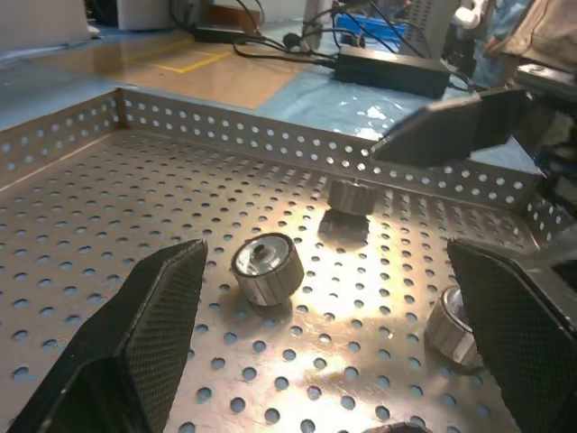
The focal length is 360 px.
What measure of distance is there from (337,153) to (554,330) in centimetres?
26.5

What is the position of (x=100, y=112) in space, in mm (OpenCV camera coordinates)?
(-170, -99, 317)

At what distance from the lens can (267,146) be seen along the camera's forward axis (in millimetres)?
325

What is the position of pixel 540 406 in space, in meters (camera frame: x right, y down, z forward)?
(0.046, 0.034, 0.065)

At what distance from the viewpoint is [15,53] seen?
500mm

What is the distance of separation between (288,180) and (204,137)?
0.096 m

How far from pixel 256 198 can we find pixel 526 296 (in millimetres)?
223

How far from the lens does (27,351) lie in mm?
149

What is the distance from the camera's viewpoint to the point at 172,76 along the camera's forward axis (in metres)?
0.516

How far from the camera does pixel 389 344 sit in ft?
0.591

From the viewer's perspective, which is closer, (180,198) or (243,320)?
(243,320)

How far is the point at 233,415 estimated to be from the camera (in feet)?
0.464

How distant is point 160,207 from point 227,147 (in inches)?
4.30

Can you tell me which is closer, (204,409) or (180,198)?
(204,409)

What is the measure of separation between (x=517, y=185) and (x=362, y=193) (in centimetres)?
15.0

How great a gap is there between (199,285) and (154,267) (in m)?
0.020

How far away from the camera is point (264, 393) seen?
0.151 metres

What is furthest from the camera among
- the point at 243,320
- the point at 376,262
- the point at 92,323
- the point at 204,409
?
the point at 376,262

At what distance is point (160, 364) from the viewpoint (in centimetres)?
7.0

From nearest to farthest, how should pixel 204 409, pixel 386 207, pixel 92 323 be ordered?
pixel 92 323 → pixel 204 409 → pixel 386 207

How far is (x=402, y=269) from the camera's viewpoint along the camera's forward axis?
23.1 cm

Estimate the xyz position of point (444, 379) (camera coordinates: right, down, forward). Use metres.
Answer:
(0.074, 0.075, 0.166)

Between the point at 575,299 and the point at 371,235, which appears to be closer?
the point at 575,299
